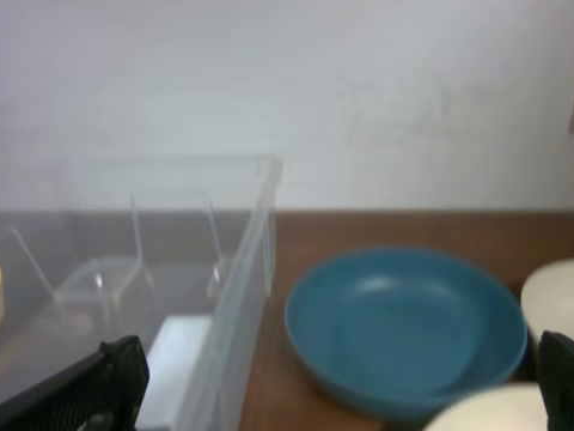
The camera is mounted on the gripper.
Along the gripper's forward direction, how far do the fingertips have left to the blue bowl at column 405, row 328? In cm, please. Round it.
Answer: Around 22 centimetres.
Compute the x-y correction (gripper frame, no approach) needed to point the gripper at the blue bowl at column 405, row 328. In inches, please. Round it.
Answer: 3 inches to the right, 7 inches down.
